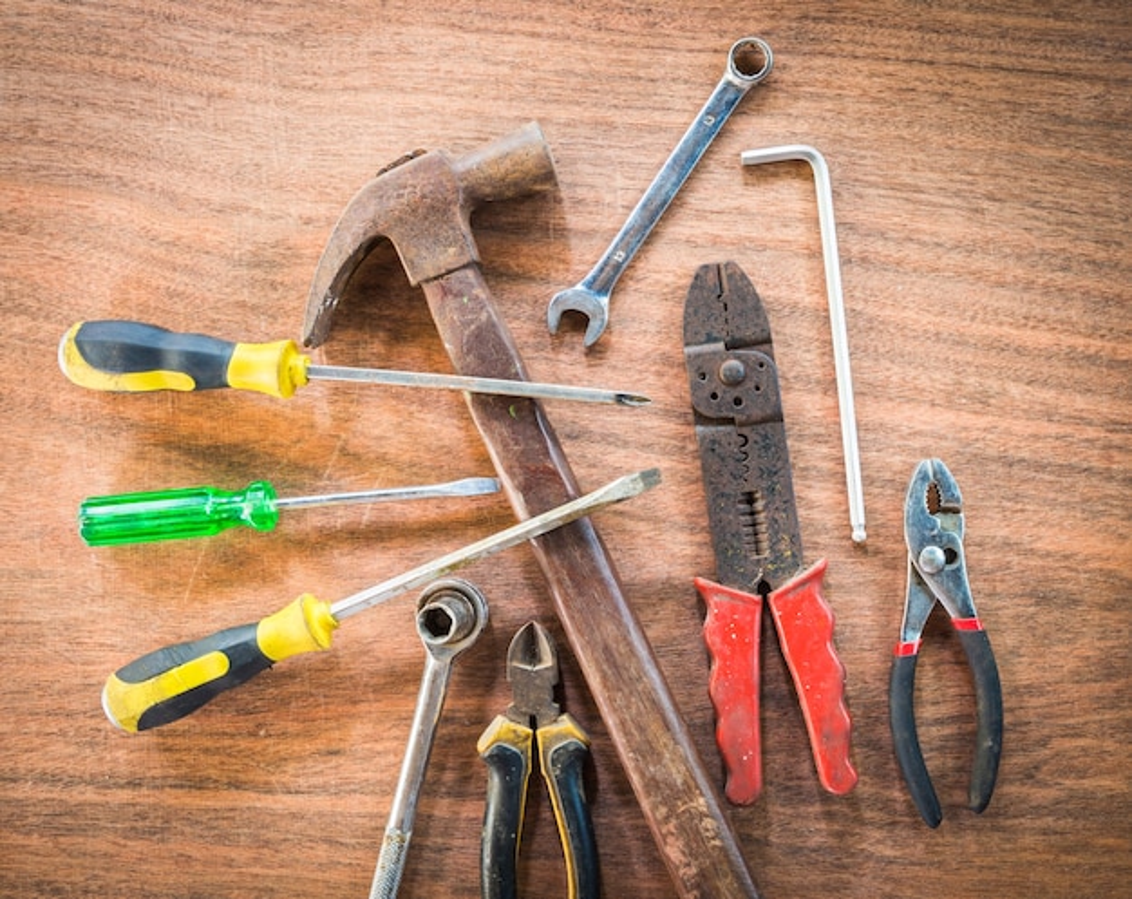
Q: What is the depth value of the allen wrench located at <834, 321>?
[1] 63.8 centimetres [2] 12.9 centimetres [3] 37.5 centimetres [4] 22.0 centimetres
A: [1]
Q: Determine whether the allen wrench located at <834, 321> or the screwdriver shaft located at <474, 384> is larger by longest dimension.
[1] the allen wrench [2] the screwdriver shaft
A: [1]
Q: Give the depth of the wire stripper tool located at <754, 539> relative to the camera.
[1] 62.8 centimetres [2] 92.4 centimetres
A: [1]
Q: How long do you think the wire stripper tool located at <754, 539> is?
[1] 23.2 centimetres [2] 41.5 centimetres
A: [1]
